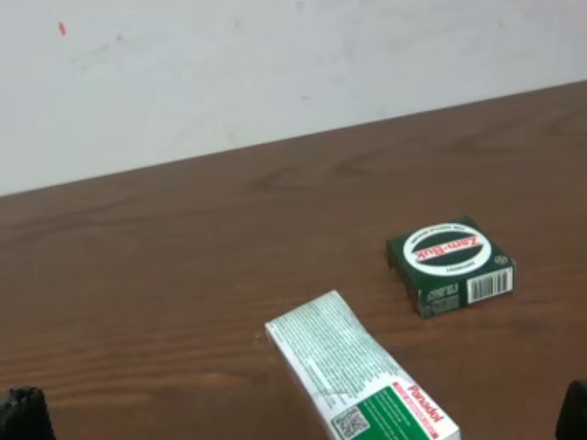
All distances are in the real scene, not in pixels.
How much distance lies between point (443,62) and point (376,359), point to point? 15.8 inches.
Let me know the depth of point (561,4). 21.6 inches.
I need to know which of point (81,186) and point (376,359) is farther from the camera. Point (81,186).
